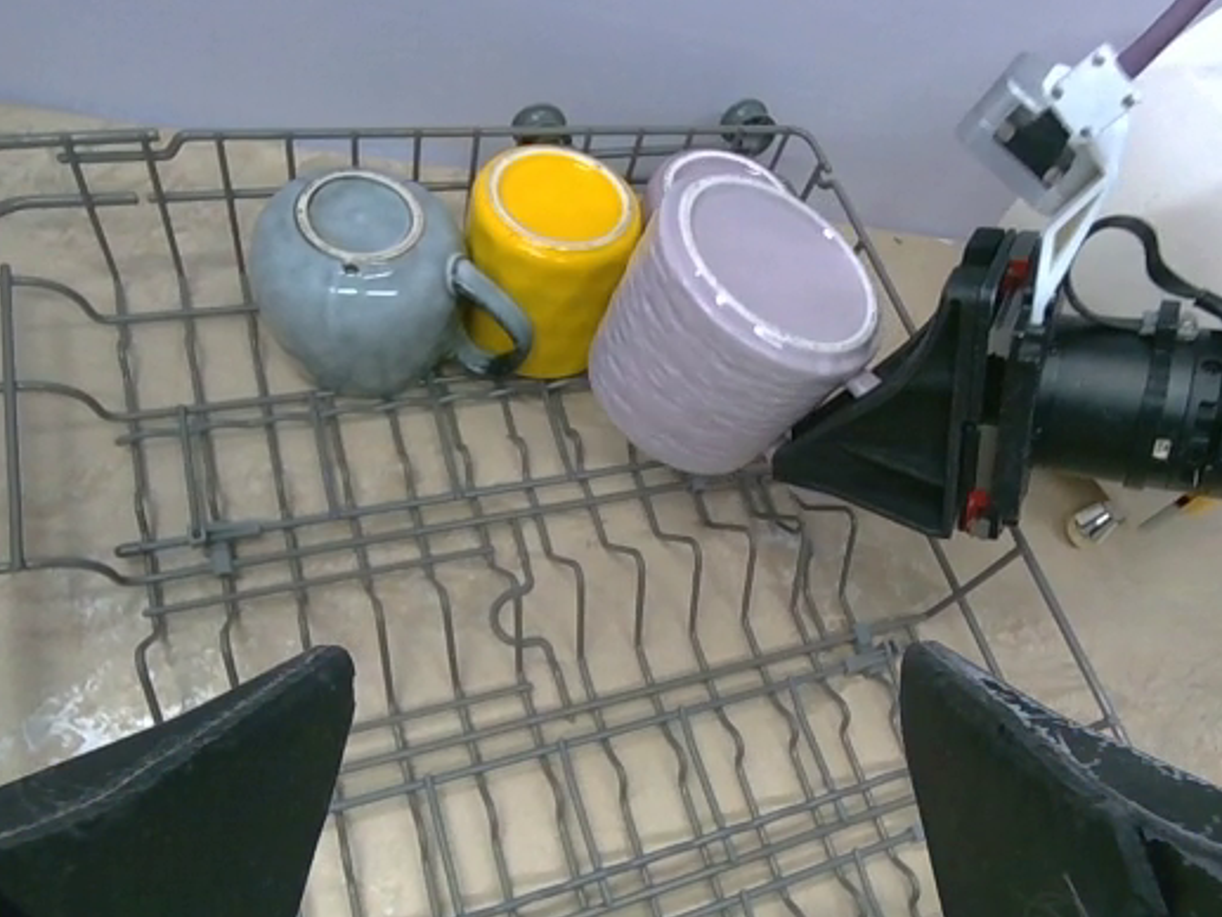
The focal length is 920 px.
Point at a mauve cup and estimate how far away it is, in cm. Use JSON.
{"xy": [745, 313], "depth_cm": 32.7}
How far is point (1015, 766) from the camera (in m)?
0.101
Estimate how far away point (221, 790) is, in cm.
10.4
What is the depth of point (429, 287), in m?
0.406
